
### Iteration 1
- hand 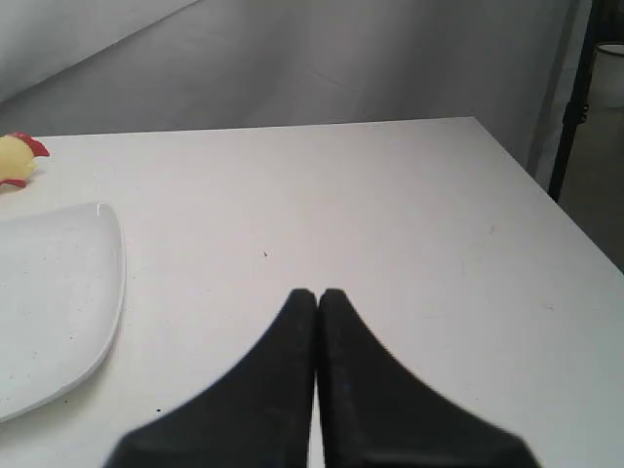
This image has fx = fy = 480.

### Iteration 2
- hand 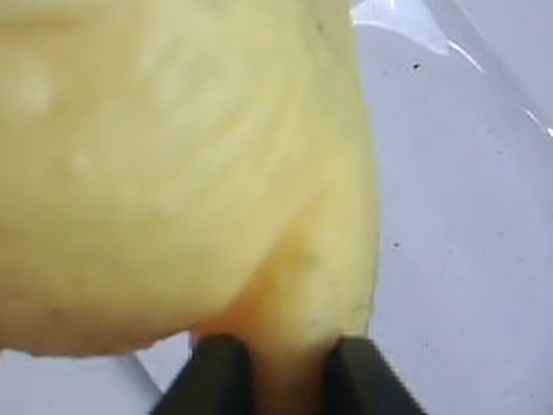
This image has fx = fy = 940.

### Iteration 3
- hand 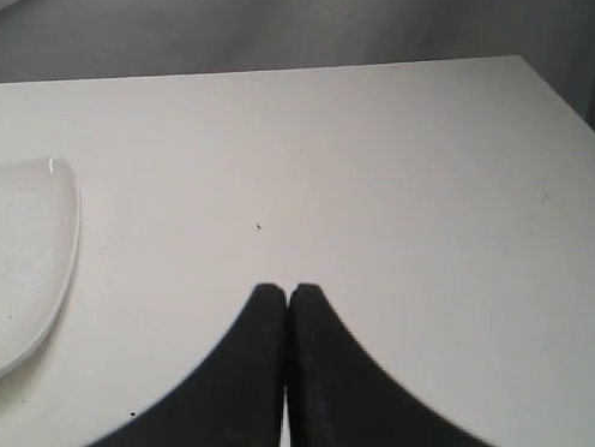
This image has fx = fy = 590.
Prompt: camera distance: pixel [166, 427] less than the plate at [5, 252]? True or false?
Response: True.

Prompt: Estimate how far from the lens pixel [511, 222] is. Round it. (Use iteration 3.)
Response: 45 centimeters.

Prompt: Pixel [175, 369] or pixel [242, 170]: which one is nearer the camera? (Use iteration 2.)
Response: Pixel [242, 170].

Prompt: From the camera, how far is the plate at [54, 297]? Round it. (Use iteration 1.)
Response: 38 centimeters.

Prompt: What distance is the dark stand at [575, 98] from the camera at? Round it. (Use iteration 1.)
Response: 89 centimeters.

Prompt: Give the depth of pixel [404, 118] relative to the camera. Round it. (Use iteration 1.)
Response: 97 centimeters.

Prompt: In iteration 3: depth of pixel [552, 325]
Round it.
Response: 37 centimeters.

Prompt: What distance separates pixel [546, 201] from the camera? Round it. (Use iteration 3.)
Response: 47 centimeters.

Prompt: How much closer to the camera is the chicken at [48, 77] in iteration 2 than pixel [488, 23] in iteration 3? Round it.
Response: 82 centimeters.

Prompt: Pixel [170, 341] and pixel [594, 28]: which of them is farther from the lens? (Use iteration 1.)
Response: Pixel [594, 28].

